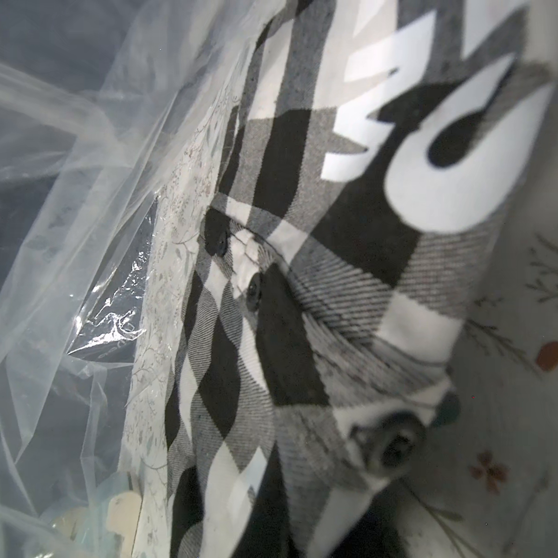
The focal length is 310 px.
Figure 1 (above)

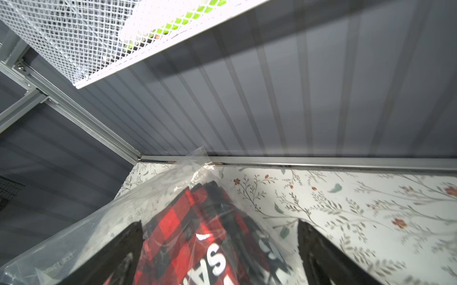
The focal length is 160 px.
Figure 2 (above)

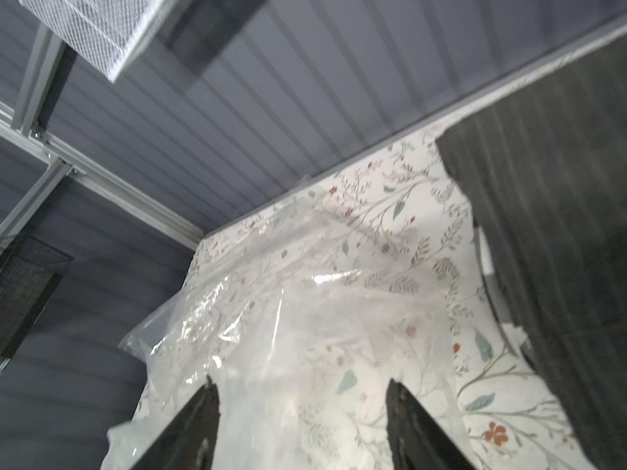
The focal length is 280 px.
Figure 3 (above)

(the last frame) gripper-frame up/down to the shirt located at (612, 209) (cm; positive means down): -3
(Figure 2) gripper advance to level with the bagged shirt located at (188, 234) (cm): 11
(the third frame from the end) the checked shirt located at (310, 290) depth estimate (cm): 9
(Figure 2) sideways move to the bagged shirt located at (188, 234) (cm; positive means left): 6
